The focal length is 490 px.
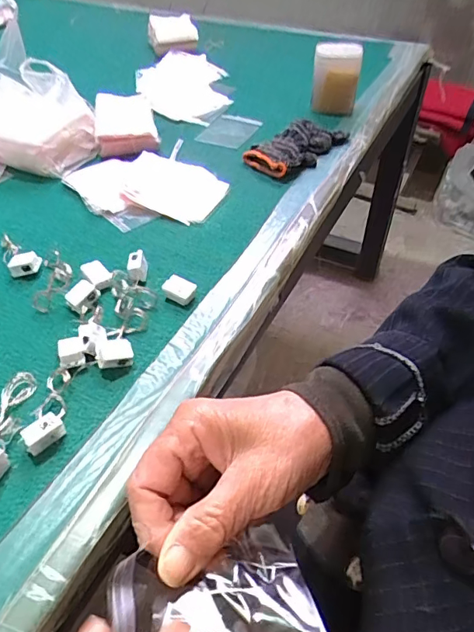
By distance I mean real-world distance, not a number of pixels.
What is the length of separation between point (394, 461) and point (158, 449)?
0.428 ft

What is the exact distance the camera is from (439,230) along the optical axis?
1.50 meters

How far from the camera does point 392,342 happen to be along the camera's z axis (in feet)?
0.95

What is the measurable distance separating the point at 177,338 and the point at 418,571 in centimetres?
26.4

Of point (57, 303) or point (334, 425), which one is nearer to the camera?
point (334, 425)

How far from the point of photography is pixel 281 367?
1183 mm

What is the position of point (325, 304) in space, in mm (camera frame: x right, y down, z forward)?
(233, -30, 1299)

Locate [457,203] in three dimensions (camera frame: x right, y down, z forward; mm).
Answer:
(653, -333, 1463)

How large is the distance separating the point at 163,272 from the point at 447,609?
0.36 metres

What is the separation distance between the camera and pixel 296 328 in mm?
1239

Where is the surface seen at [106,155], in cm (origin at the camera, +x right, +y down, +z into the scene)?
(-17.2, -21.2, 64.9)

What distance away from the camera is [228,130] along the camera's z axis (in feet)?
2.33

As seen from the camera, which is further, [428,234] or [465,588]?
[428,234]

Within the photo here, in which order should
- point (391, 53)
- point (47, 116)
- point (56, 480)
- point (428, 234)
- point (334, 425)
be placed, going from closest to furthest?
1. point (334, 425)
2. point (56, 480)
3. point (47, 116)
4. point (391, 53)
5. point (428, 234)

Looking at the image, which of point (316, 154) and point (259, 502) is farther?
point (316, 154)

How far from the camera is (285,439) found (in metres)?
0.24

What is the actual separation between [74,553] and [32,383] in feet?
0.45

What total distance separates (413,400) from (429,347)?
1.27 inches

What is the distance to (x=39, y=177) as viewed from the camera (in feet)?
2.01

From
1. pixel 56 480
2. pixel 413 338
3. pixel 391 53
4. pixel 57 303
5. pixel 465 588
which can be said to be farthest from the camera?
pixel 391 53

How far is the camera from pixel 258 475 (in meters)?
0.23

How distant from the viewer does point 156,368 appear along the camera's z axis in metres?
0.40

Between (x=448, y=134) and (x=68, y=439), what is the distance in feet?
4.78
